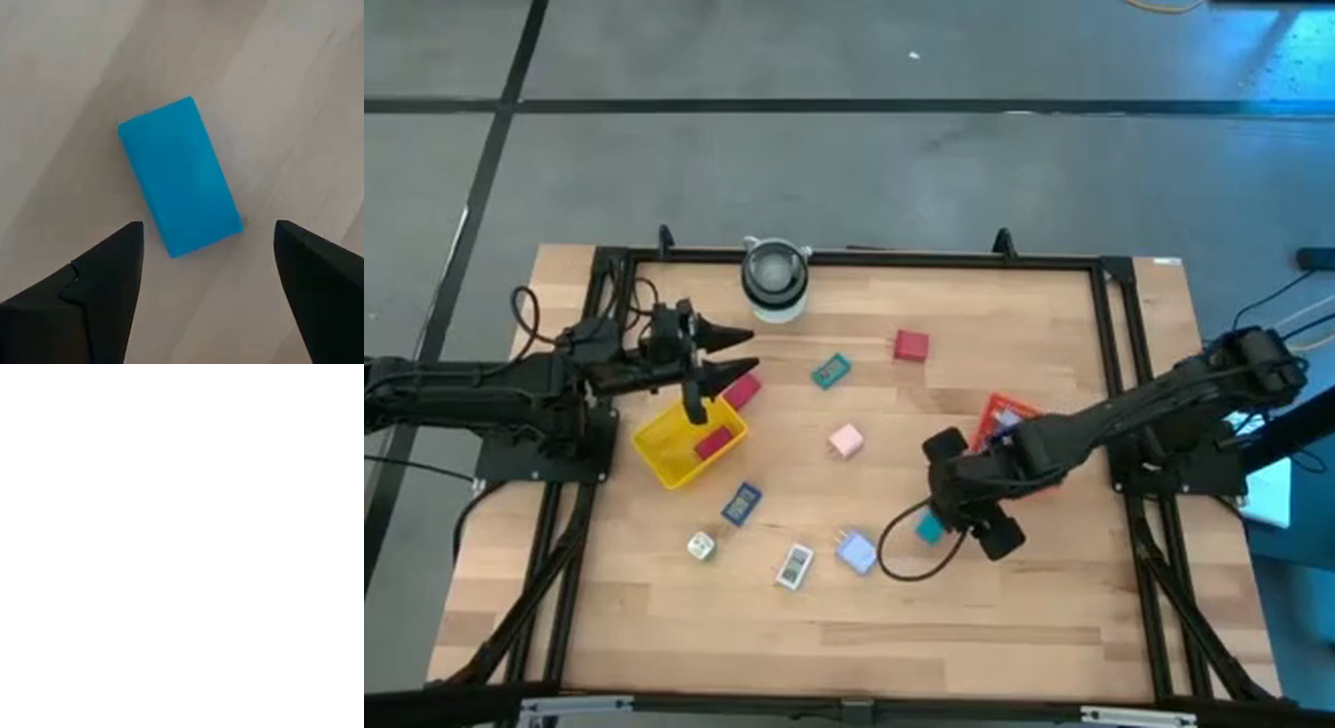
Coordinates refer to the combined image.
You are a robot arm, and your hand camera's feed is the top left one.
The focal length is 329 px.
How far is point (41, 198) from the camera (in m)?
0.149
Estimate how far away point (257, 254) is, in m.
0.161
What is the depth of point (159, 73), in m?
0.153
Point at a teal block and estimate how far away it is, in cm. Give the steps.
Position in the image: (181, 176)
Opposite edges: (153, 109), (207, 245)
Span in pixels = √((207 - 153)² + (245 - 109)²) = 146 px
Real span ≈ 6.2 cm
Distance from the camera = focal length × real span / span in pixels = 329 × 6.2 / 146 = 14.0 cm
